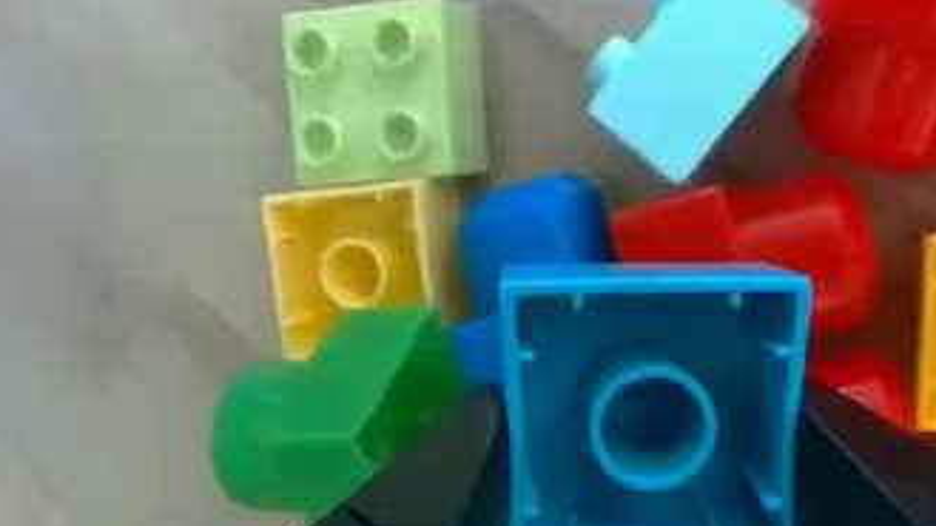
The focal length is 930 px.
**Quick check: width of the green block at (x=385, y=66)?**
3.5cm

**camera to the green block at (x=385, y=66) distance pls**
16.5cm

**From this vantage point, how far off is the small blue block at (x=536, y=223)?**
15.6cm

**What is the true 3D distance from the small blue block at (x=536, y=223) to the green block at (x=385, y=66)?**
4.1cm

